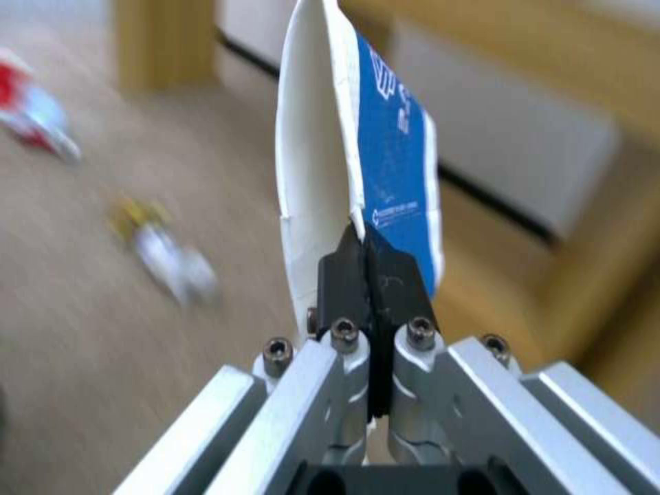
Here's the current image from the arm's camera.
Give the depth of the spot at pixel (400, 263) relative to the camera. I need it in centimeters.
roughly 11.9 cm
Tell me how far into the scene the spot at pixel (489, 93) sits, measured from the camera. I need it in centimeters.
roughly 99.8 cm
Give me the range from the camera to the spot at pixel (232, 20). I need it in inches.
roughly 51.0 in
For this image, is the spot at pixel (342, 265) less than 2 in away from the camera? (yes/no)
no
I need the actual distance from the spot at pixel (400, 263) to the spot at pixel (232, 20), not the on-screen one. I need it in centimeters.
roughly 141.2 cm
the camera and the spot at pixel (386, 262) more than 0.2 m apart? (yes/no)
no
